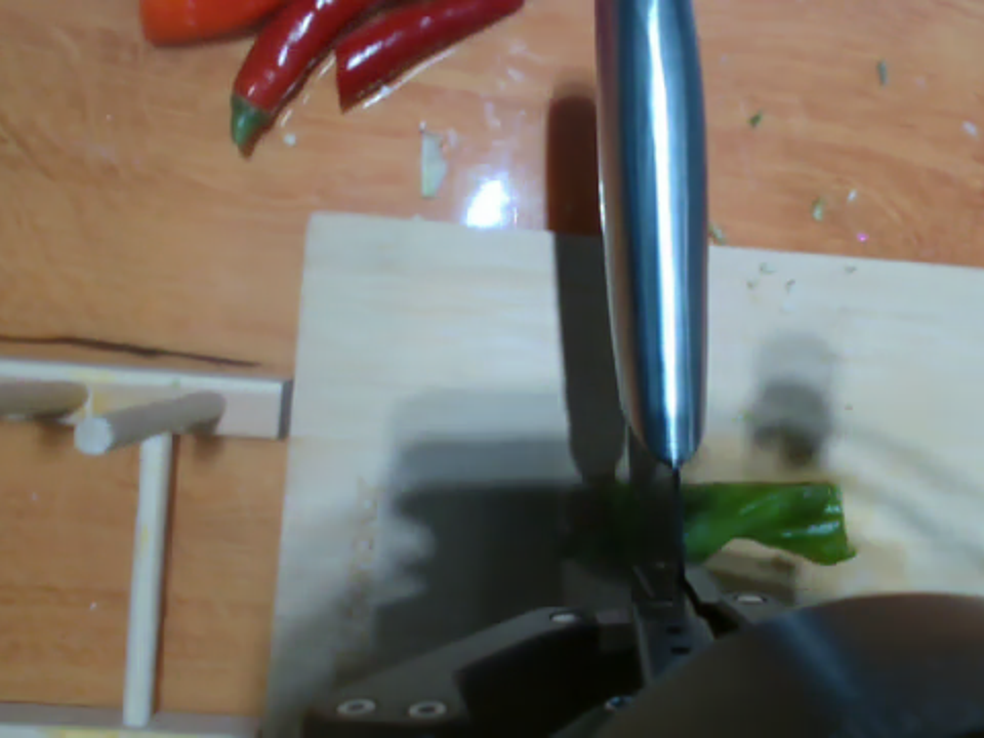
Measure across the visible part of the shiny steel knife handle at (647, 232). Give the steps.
True size ≈ 1.8 cm
Endpoints: (606, 234), (706, 230)
Apparent size = sqrt((706 - 606)^2 + (234 - 230)^2) = 100 px
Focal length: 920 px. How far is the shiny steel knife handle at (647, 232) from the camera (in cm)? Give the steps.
Depth = focal length * true size / apparent size = 920 * 1.8 / 100 = 16.6 cm
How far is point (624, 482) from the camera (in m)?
0.30
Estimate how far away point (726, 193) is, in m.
0.32
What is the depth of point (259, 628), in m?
0.31
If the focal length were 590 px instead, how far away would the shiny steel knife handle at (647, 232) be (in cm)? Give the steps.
Depth = focal length * true size / apparent size = 590 * 1.8 / 100 = 10.6 cm
